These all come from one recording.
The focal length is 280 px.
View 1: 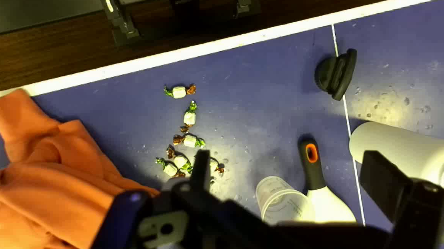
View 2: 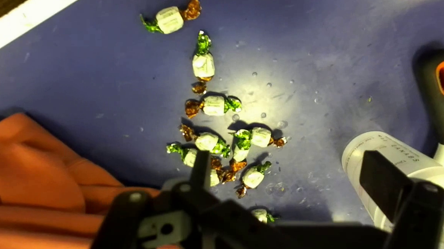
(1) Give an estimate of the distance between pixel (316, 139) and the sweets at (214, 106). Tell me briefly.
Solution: roughly 5.0 inches
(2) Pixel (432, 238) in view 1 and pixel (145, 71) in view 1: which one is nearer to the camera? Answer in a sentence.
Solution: The nearer one is pixel (432, 238) in view 1.
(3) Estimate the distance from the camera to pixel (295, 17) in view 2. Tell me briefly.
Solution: 10.5 inches or so.
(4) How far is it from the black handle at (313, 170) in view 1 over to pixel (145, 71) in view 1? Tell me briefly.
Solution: Just about 14.6 inches.
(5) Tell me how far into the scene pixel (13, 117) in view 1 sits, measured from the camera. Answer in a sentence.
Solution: It's about 17.8 inches away.
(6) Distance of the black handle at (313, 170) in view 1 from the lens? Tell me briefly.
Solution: About 21.7 inches.
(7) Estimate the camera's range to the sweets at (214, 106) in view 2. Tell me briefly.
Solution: Roughly 11.1 inches from the viewpoint.
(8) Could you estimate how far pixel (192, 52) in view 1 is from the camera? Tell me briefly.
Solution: 19.9 inches from the camera.
